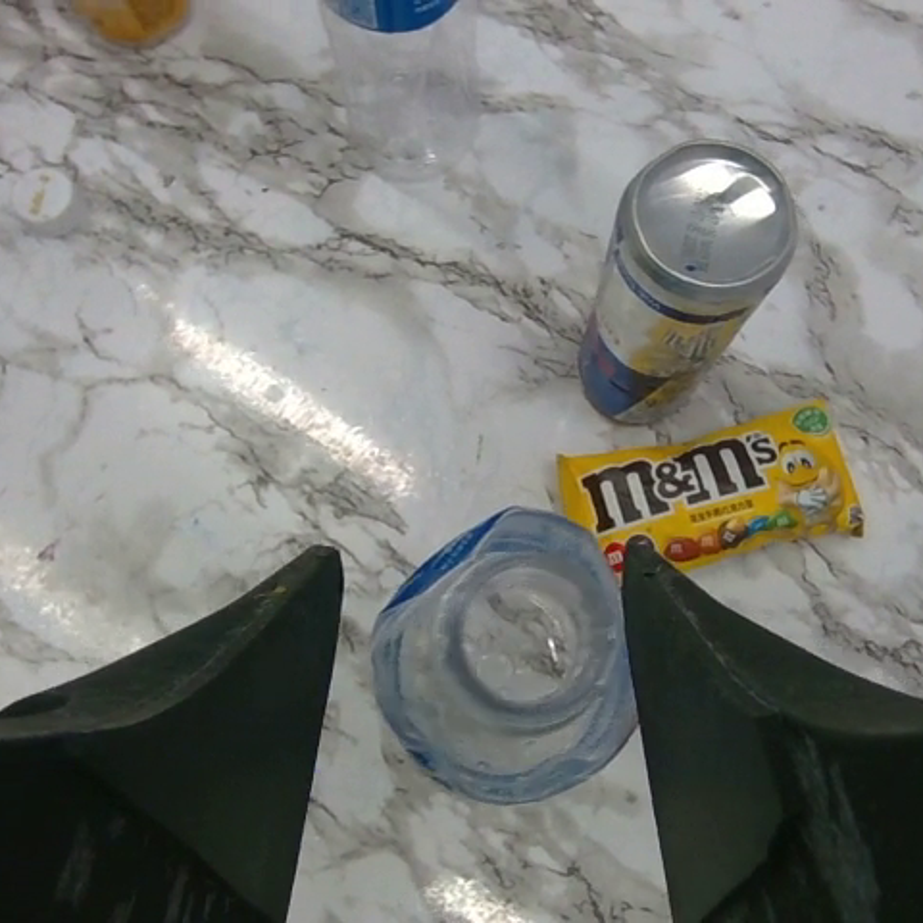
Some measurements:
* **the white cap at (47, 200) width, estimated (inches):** 1.3
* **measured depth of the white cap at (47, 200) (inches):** 13.6
